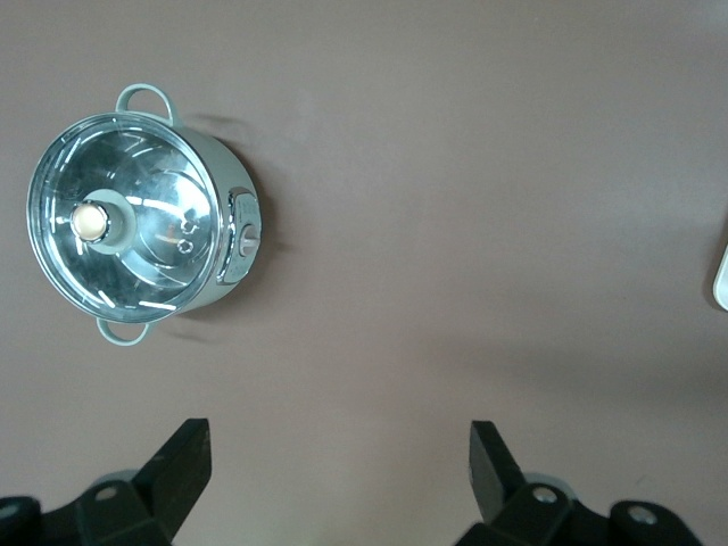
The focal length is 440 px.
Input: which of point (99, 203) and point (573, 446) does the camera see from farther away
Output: Point (573, 446).
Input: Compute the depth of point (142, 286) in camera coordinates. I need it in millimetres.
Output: 568 mm.
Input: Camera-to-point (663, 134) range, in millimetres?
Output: 545 mm.
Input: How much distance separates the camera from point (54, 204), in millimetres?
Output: 528 mm.
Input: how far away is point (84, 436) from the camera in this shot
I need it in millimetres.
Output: 712 mm.
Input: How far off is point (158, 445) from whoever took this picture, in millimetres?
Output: 698 mm.
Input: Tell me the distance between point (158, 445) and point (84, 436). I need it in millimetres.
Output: 129 mm.
